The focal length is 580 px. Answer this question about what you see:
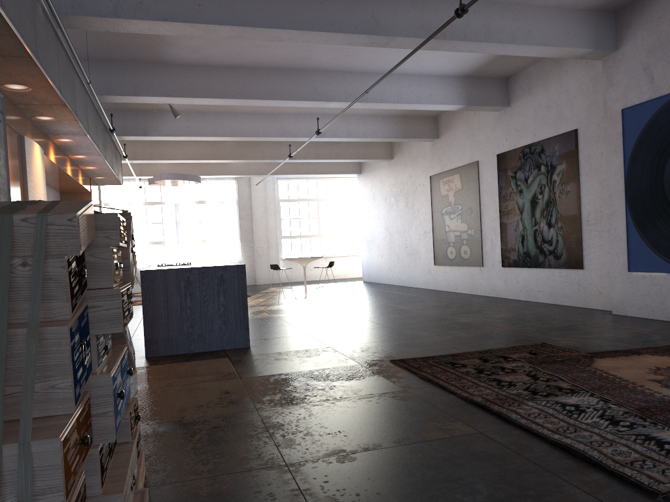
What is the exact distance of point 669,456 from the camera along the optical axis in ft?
8.91

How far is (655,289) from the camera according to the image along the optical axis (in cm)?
716

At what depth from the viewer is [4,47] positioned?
4.33 metres

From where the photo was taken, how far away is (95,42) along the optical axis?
764 centimetres

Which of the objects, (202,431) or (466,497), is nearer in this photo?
(466,497)

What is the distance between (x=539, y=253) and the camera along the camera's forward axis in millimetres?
9759

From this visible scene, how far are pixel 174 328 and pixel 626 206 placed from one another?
5.82 meters

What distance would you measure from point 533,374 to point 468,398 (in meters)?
0.87

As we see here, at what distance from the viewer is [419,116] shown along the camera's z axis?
1299 centimetres

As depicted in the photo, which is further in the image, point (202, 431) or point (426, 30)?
point (426, 30)

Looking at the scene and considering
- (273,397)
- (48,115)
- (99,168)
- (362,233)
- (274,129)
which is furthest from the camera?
(362,233)

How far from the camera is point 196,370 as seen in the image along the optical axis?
5.46 meters

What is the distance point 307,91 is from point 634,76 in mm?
4733

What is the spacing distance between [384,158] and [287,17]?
970 cm

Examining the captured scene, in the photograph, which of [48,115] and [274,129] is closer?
[48,115]

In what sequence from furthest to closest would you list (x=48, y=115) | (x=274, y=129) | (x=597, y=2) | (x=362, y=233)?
(x=362, y=233), (x=274, y=129), (x=597, y=2), (x=48, y=115)

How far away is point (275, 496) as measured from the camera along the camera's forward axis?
255 cm

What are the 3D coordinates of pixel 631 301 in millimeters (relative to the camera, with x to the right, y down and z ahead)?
(3543, 488, 7564)

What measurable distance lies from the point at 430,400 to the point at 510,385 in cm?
64

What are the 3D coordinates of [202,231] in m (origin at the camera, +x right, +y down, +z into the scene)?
(-5.40, -1.10, 19.89)

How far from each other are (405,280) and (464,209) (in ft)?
12.7

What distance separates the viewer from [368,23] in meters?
6.51

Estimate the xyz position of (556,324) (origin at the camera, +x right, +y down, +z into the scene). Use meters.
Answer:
(2.44, 0.76, 7.20)
